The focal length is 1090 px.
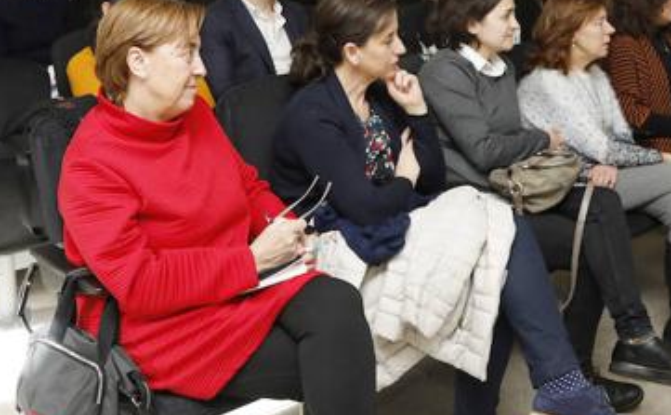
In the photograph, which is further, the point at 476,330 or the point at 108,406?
the point at 476,330

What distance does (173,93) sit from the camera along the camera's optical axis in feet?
6.89

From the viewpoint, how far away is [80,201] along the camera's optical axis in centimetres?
198

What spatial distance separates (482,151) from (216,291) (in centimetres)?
113

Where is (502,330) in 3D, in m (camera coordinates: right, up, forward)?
(0.38, -0.28, 2.49)

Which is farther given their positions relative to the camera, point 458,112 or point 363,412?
point 458,112

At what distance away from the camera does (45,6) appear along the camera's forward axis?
4195 mm

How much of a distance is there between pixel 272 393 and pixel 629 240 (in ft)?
4.33

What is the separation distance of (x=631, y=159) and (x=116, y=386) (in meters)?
1.94

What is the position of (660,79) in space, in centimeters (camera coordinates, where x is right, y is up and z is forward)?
(108, 43, 370)

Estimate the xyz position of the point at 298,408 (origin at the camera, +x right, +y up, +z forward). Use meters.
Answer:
(-0.10, -0.53, 2.89)

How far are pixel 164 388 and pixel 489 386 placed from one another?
0.81m

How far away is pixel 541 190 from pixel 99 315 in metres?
1.33

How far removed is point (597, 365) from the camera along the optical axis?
3313mm

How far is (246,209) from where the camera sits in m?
2.25

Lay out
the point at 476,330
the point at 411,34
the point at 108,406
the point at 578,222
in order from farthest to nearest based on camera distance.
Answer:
the point at 411,34
the point at 578,222
the point at 476,330
the point at 108,406

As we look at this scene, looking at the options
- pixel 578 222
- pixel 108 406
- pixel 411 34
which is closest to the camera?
pixel 108 406

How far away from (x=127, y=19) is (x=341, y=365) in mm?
782

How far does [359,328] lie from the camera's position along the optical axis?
2.07 metres

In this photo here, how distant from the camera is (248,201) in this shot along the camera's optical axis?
233 cm

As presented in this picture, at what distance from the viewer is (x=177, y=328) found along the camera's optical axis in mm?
2039

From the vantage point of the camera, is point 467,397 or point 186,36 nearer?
point 186,36

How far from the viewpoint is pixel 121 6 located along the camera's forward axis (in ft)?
6.93
